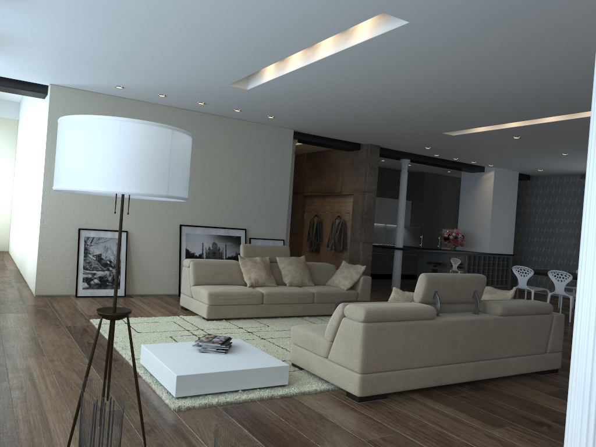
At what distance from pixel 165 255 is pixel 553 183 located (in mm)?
9927

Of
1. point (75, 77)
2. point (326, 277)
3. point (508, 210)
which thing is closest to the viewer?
point (75, 77)

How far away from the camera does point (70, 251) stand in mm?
7484

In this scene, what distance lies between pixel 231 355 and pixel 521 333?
2.66 metres

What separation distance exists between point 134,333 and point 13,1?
10.7 feet

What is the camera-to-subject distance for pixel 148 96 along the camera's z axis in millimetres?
7601

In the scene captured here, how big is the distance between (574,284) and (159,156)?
1237 cm

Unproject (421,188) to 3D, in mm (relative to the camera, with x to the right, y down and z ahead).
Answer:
(3441, -980, 14358)

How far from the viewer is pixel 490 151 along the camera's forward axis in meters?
10.1

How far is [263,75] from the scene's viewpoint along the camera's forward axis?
6.42 meters

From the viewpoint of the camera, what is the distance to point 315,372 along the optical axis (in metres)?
4.25

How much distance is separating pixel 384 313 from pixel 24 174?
30.0ft

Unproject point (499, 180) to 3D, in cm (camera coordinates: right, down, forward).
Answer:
(488, -103, 1248)

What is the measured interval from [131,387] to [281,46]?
337 cm

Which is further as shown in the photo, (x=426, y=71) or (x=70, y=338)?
(x=426, y=71)

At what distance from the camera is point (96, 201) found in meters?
7.65

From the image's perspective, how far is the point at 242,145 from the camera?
8.86 metres

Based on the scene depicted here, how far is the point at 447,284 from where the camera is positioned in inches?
175

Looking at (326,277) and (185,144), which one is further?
(326,277)

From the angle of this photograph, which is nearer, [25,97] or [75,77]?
[75,77]

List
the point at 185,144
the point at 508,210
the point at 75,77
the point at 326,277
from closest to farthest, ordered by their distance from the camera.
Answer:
the point at 185,144
the point at 75,77
the point at 326,277
the point at 508,210

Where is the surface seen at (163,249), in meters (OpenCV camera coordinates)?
(-2.14, 0.41, 8.20)

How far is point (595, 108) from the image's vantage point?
201 centimetres
